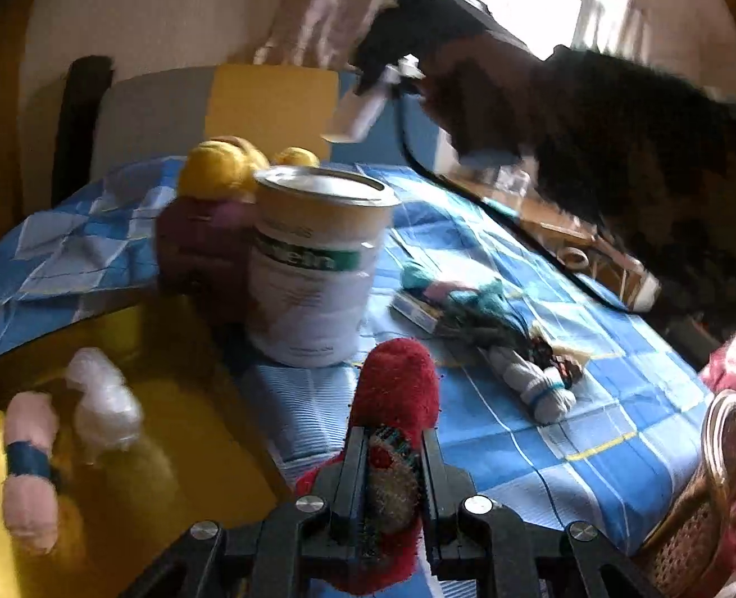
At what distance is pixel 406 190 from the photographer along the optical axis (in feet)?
2.544

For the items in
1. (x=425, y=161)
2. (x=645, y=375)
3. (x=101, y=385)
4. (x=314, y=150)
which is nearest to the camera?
(x=101, y=385)

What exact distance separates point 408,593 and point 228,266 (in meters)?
0.305

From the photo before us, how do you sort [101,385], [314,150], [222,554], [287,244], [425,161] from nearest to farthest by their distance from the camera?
1. [222,554]
2. [101,385]
3. [287,244]
4. [314,150]
5. [425,161]

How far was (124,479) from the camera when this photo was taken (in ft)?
0.578

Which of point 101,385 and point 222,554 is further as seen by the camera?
point 101,385

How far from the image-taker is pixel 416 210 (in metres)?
0.713

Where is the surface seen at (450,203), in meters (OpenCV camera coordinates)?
(0.191, -0.231, 0.785)

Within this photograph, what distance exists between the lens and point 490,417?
302mm

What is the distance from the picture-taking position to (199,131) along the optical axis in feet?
2.635

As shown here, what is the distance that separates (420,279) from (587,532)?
1.257 ft

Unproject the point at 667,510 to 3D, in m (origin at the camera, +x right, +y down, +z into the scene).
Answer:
(0.327, 0.217, 0.214)

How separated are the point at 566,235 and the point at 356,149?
788 millimetres

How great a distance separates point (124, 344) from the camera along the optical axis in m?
0.268

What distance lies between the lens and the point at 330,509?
2.73 inches

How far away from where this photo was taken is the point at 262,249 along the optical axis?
0.270 m

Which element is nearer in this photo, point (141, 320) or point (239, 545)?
point (239, 545)

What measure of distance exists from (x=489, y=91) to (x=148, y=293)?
1.323ft

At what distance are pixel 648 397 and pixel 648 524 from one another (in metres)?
0.247

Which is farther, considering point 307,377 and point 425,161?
point 425,161

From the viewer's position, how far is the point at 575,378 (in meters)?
0.363

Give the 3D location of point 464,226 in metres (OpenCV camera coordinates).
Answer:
(0.198, -0.155, 0.692)

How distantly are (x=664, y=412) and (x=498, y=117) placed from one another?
19.45 inches
